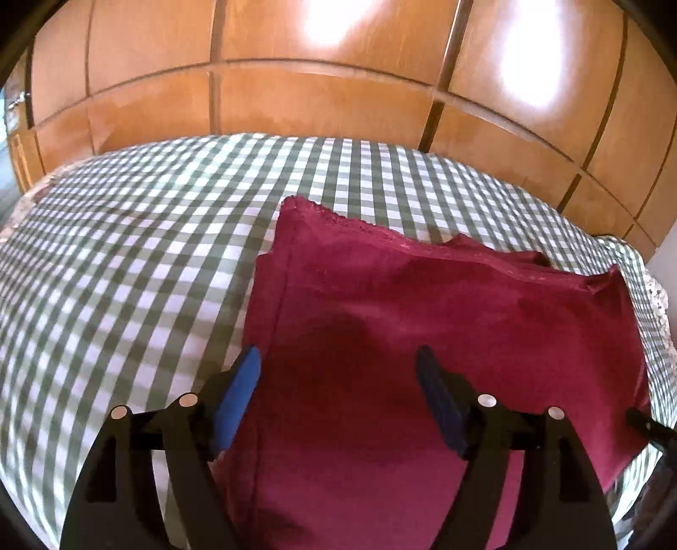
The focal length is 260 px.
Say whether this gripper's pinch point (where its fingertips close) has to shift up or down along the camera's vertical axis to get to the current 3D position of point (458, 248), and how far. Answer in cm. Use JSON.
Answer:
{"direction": "up", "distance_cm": 6.7}

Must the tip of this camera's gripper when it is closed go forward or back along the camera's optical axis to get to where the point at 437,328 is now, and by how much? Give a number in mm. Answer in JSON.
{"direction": "forward", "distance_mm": 31}

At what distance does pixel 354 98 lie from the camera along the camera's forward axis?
34.6cm

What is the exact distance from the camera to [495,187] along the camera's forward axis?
0.377 meters

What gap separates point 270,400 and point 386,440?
0.064 meters

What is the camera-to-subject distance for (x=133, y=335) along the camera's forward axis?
142 millimetres

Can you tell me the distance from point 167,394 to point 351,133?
441 mm

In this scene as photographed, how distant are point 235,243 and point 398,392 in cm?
17.4

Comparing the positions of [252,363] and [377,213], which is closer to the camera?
[252,363]

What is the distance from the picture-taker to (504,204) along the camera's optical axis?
345 millimetres

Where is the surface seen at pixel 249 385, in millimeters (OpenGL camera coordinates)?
(-37, -43, -101)

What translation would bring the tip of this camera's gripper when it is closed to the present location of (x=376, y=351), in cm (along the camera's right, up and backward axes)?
(2.4, -0.4, -1.8)

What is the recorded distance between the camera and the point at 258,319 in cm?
15.1

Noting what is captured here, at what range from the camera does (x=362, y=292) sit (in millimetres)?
173

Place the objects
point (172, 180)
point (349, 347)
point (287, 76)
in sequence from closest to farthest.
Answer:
point (349, 347), point (172, 180), point (287, 76)

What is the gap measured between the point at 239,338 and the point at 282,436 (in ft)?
0.236

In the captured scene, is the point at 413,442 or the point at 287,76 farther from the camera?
the point at 287,76

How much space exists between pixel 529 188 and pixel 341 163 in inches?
16.79

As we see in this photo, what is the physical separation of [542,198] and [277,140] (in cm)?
57.0

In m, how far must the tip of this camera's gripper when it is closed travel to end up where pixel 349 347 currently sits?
0.019

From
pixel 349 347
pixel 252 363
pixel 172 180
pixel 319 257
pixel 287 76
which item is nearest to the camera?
pixel 252 363

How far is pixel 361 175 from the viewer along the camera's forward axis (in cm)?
31.3

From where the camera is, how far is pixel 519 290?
18.5cm

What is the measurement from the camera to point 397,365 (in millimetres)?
144

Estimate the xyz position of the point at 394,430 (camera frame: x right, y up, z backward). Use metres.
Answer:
(0.030, -0.076, -0.119)

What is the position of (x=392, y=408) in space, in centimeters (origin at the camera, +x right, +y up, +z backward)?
(3.0, -6.6, -12.7)

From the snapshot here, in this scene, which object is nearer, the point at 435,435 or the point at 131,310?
the point at 435,435
